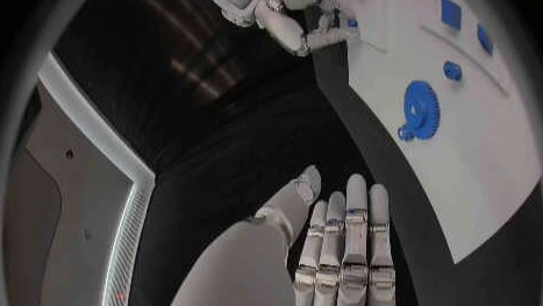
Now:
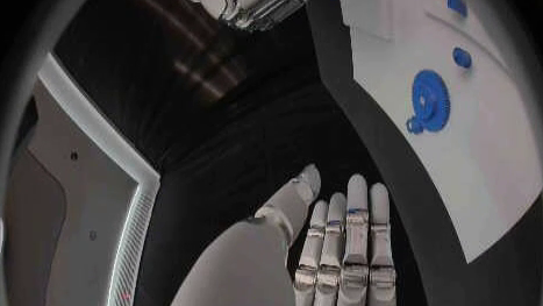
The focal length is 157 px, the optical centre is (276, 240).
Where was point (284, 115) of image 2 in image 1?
[280, 117]
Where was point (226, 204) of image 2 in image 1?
[221, 204]
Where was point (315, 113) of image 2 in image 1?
[311, 115]
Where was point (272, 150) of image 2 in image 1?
[268, 151]
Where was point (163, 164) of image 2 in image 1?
[158, 163]
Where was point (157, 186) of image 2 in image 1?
[152, 185]
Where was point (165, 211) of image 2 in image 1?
[161, 210]
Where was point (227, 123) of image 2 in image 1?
[223, 123]
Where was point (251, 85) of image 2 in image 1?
[248, 86]
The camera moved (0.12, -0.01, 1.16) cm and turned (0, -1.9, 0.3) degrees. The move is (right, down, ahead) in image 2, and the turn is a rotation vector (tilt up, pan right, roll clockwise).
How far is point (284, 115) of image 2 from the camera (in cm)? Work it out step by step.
Same point in image 1: (280, 117)
Lens distortion: too large to triangulate
Depth ≈ 113.4 cm
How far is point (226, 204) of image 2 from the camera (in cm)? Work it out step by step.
Same point in image 1: (221, 204)
Lens distortion: too large to triangulate
Depth ≈ 108.3 cm
